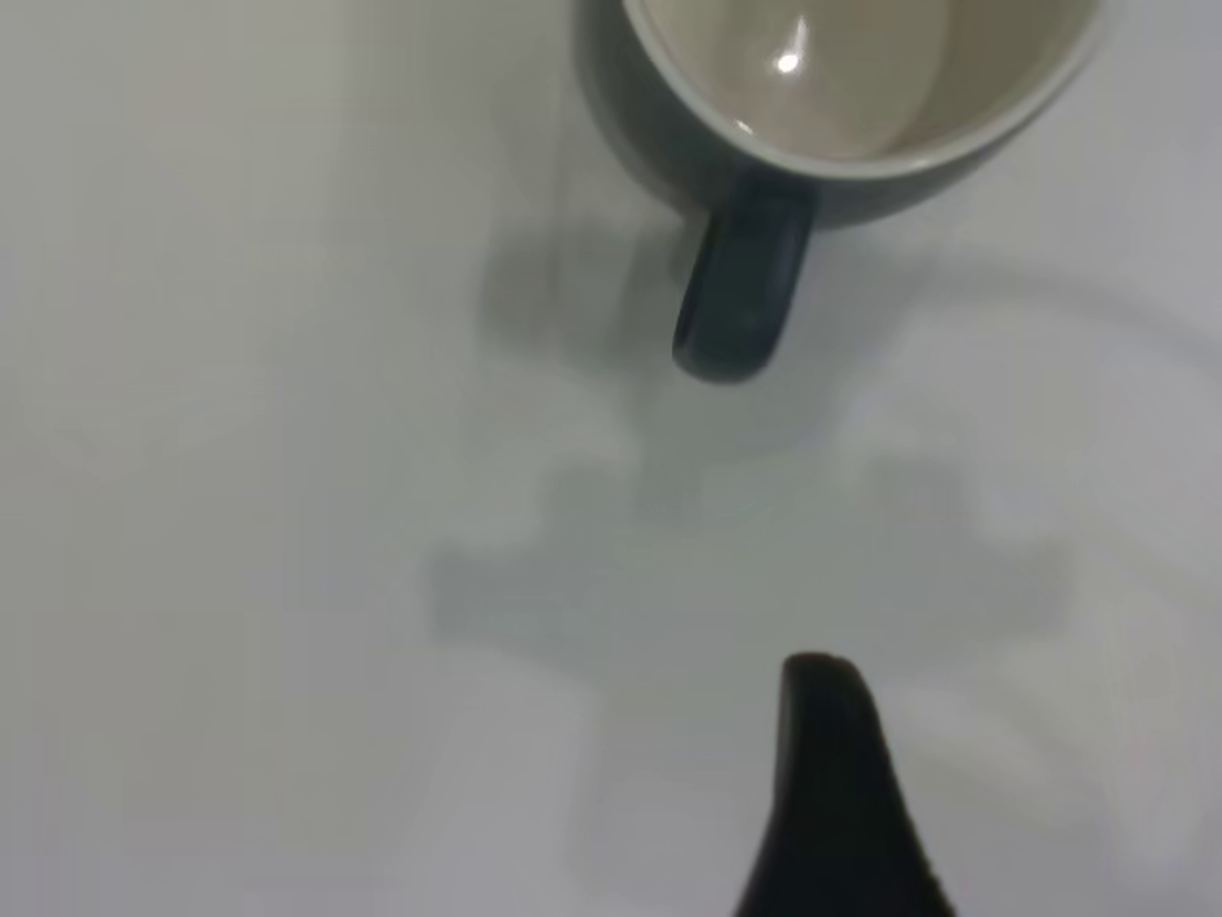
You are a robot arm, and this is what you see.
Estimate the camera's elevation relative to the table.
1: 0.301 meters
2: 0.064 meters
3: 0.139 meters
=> 1: 0.301 meters
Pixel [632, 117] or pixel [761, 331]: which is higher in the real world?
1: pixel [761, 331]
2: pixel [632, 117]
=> 1: pixel [761, 331]
